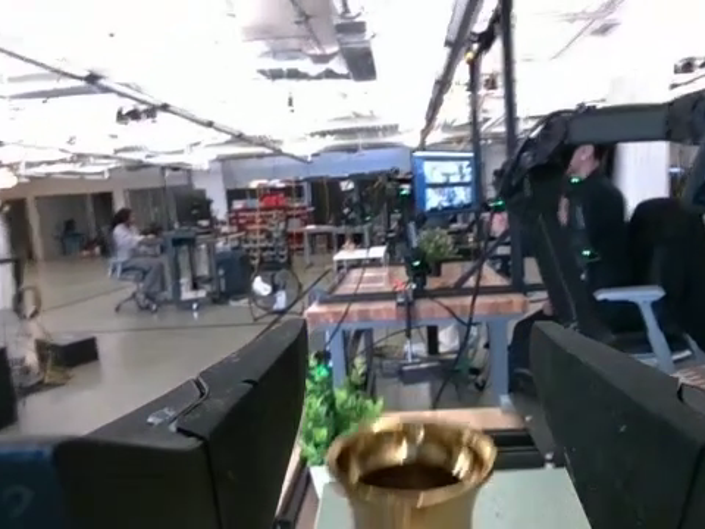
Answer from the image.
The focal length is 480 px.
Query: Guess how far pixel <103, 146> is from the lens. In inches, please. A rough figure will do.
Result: 187 in
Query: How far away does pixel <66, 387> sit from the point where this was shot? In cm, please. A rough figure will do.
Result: 341 cm
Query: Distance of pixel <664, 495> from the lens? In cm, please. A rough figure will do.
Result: 6 cm
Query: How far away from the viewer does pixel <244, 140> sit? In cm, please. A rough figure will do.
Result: 495 cm
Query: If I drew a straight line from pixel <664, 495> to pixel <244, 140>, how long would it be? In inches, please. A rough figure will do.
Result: 204 in
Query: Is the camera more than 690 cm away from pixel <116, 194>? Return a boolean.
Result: false
